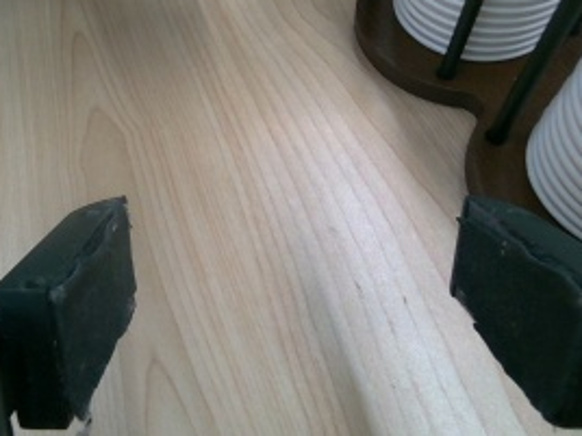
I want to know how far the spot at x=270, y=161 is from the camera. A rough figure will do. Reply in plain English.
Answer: From the viewpoint of this photo, the spot at x=270, y=161 is 8 inches away.
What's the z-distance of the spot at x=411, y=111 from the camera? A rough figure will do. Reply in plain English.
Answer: Looking through the camera, the spot at x=411, y=111 is about 9 inches away.
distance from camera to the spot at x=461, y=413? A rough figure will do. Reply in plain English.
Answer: The distance from the camera to the spot at x=461, y=413 is 6 inches.
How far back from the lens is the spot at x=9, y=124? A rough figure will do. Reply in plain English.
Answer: The camera's distance to the spot at x=9, y=124 comes out to 9 inches.
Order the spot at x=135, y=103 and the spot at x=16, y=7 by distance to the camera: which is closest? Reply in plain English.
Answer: Between the spot at x=135, y=103 and the spot at x=16, y=7, the one more in the foreground is the spot at x=135, y=103.
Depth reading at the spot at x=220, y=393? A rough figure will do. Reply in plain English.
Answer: Looking through the camera, the spot at x=220, y=393 is about 7 inches away.
